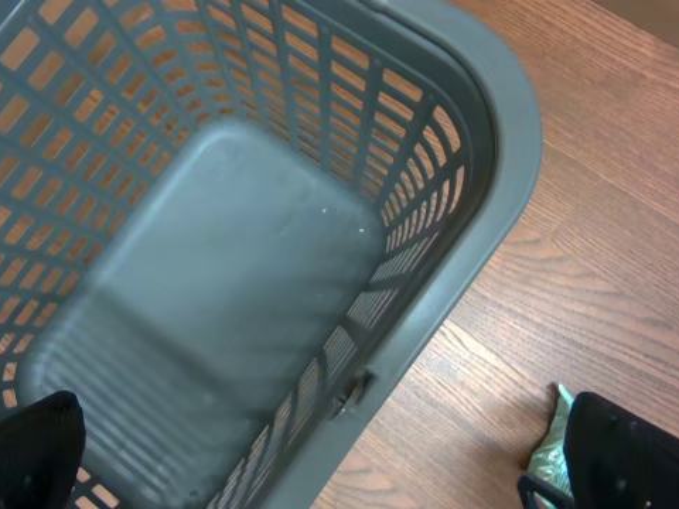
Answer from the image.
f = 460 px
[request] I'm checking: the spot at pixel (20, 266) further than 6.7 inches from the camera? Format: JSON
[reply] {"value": true}
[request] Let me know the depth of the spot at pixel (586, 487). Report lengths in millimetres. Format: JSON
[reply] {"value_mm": 85}
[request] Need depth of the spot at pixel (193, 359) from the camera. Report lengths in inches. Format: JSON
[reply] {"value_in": 17.5}
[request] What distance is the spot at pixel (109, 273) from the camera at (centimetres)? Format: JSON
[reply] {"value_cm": 45.5}
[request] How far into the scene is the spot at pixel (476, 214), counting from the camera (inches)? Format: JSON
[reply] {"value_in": 7.9}
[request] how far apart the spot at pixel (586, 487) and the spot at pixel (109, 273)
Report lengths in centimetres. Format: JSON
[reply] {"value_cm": 46.4}
